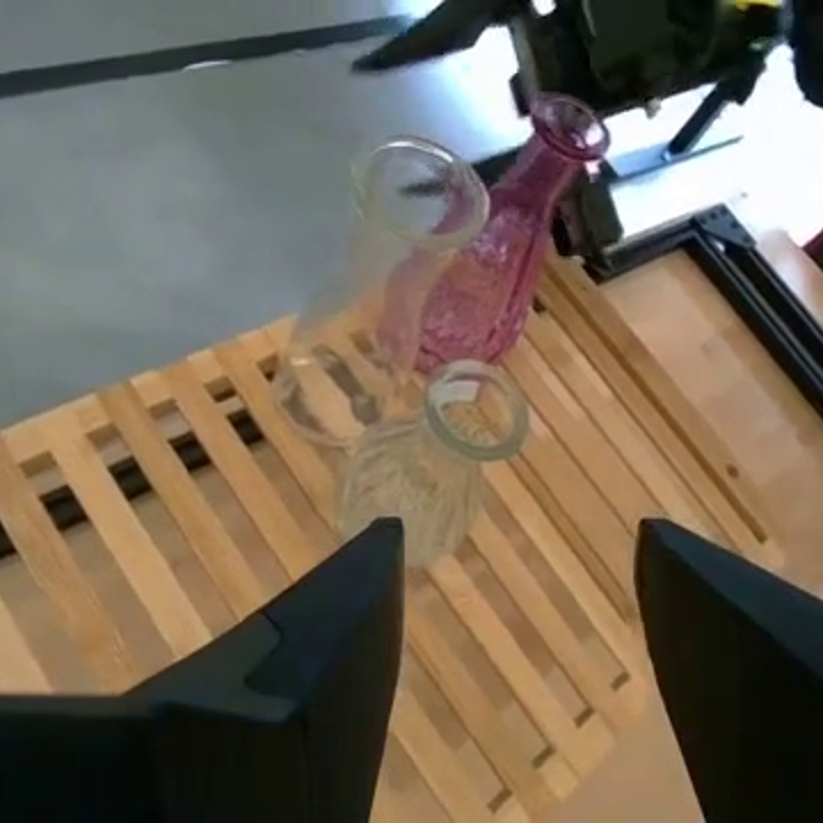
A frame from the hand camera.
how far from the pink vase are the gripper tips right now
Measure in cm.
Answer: 25.6 centimeters
